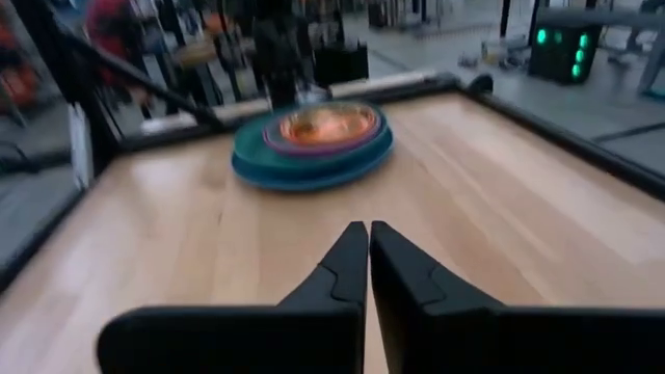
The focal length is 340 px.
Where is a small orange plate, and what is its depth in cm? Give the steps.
Location: (328, 124)
Endpoints: (280, 131), (376, 116)
Size in the image = √((376 - 280)² + (131 - 116)²) = 97 px
Physical size ≈ 15.3 cm
Distance from the camera = focal length × physical size / size in the image = 340 × 15.3 / 97 = 53.6 cm
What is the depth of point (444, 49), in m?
4.227
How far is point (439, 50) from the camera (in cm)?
421.0
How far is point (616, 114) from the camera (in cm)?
256.3
